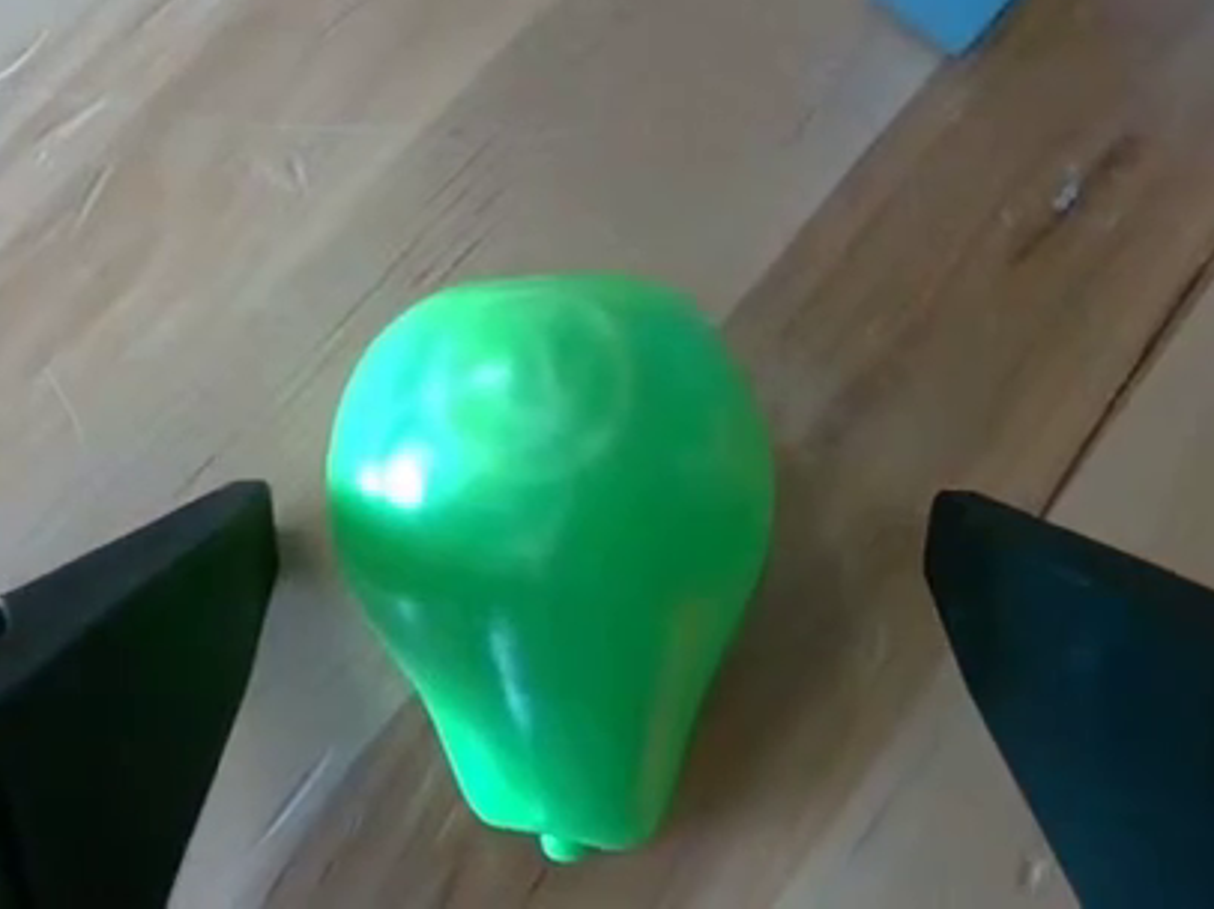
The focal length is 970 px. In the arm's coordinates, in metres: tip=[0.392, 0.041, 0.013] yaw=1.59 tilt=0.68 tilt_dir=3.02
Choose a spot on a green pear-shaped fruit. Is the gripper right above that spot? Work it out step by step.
Green pear-shaped fruit: at (548, 464)
Spot straight below the gripper: (600, 548)
Error right in the image ≈ -0.009 m
Error up in the image ≈ 0.004 m
Image right, in the arm's axes = (cos(yaw), sin(yaw)) = (cos(1.59), sin(1.59)) = (-0.019, 1.000)
Image up, in the arm's axes = (-sin(yaw), cos(yaw)) = (-1.000, -0.019)
Move = error right * image right + error up * image up = -0.009 * (-0.019, 1.000) + 0.004 * (-1.000, -0.019) = (-0.004, -0.009) m
New position = tip + move = (0.392, 0.041) + (-0.004, -0.009) = (0.388, 0.032) m
Length of the move = sqrt((-0.004)^2 + (-0.009)^2) = 0.010 m
Lined up (within 0.02 m)? 0.010 < 0.02, so yes
